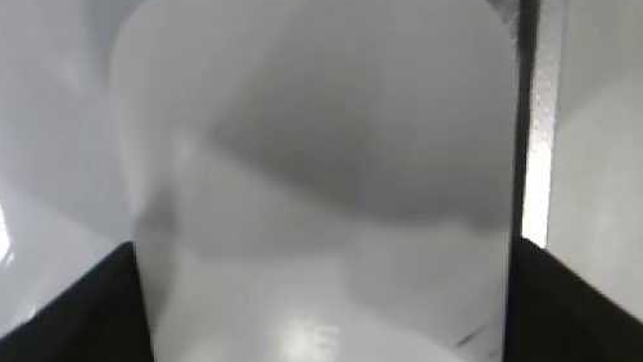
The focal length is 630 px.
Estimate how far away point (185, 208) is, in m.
0.103
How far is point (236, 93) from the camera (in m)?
0.098
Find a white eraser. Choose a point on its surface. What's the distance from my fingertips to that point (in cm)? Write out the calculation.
Where the fingertips would meet: at (321, 279), depth: about 12.1 cm
White eraser: at (318, 235), depth: about 10.3 cm
Forward = object depth - fingertip depth = 10.3 - 12.1 = -1.8 cm
Right of the fingertips: about 0.0 cm
Down from the fingertips: about -1.1 cm
Total distance = sqrt(forward^2 + right^2 + down^2) = sqrt((-1.8)^2 + 0.0^2 + (-1.1)^2) = 2.1 cm
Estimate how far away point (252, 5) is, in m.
0.096
